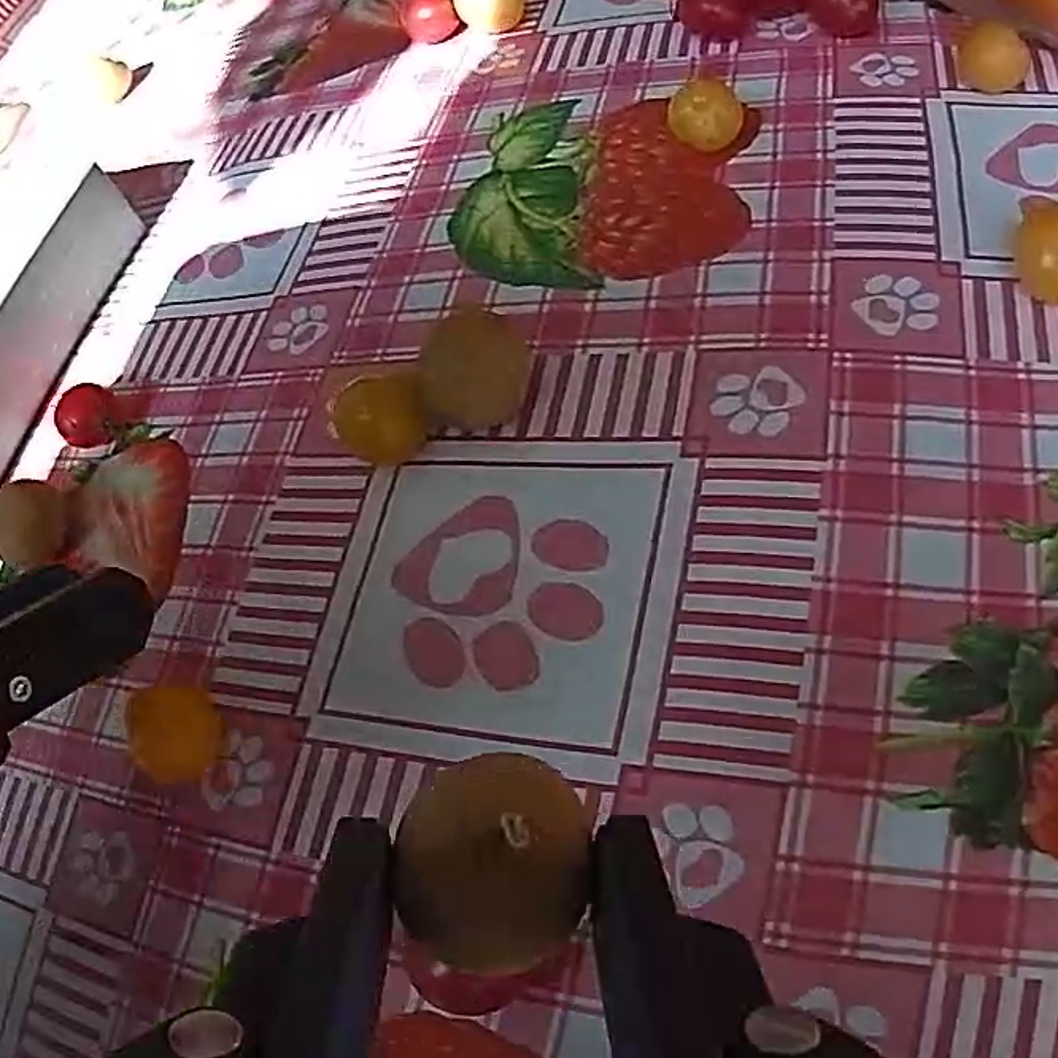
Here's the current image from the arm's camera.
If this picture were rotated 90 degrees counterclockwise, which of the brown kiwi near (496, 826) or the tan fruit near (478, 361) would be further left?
the tan fruit

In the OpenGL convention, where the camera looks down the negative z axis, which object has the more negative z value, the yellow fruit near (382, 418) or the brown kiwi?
the yellow fruit

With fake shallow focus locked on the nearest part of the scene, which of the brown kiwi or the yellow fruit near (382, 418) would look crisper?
the brown kiwi

